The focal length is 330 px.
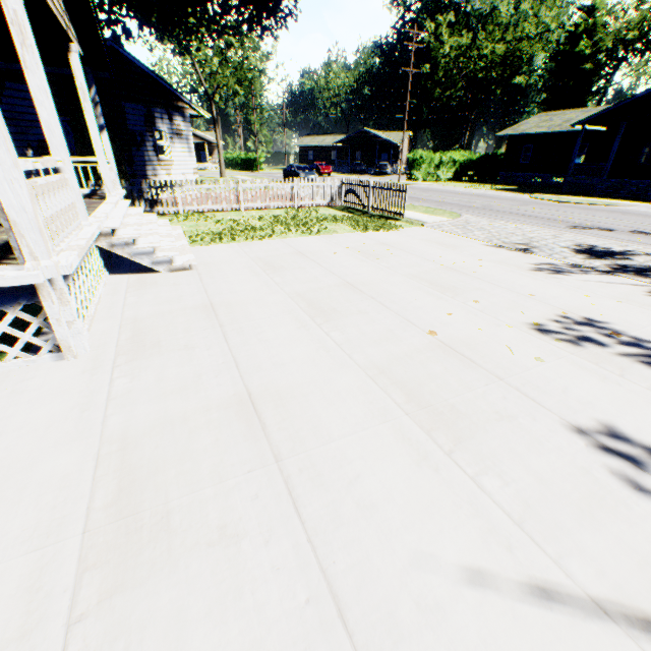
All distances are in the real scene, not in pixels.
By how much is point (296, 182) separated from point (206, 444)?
14.3 m

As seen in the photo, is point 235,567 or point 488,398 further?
point 488,398

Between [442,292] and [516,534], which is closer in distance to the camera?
[516,534]

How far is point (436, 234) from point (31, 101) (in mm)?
16047

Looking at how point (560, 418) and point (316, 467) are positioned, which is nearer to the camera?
point (316, 467)

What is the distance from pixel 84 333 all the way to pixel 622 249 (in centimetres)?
1174

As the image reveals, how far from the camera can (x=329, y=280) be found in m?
6.32

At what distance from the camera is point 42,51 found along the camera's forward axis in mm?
8336

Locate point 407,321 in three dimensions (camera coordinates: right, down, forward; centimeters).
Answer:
(119, -5, 473)

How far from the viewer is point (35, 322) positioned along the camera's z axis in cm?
352

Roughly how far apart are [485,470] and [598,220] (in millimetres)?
15419

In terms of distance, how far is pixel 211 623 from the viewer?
1.64 meters

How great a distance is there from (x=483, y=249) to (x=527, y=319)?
442 cm

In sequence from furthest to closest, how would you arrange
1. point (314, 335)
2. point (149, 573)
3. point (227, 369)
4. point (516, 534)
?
point (314, 335), point (227, 369), point (516, 534), point (149, 573)

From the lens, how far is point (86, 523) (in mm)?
2086

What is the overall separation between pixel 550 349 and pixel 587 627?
3.11 metres

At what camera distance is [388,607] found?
1707 mm

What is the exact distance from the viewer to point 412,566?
1884 millimetres

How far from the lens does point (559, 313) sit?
16.5 feet

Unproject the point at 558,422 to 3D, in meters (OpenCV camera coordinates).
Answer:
(2.10, 0.87, 2.93)

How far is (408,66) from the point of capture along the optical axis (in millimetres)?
63281

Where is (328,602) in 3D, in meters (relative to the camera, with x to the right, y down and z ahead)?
(0.01, 1.47, 1.72)

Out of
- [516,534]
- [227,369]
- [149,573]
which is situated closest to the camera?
[149,573]
